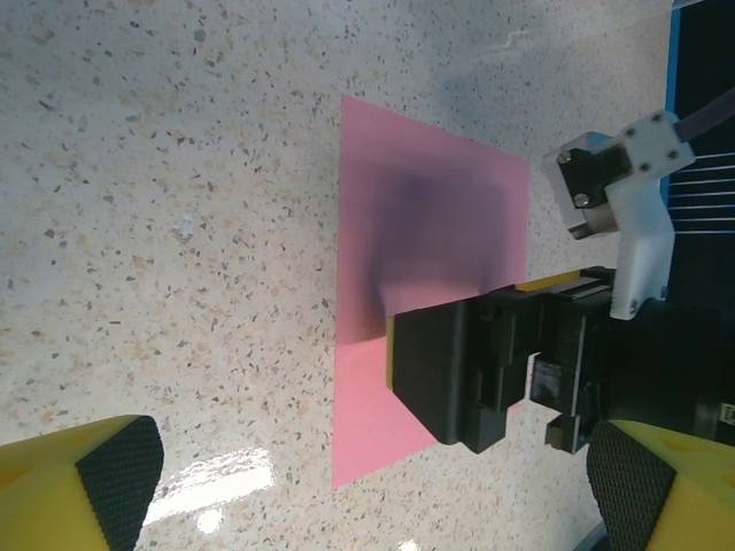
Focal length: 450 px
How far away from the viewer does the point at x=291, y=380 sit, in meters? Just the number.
0.197
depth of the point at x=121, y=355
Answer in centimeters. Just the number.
14.8
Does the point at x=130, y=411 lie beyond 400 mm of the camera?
No.
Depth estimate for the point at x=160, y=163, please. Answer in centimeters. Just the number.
15.4
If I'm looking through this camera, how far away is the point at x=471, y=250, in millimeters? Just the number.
292
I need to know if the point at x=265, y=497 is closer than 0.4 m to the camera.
Yes.
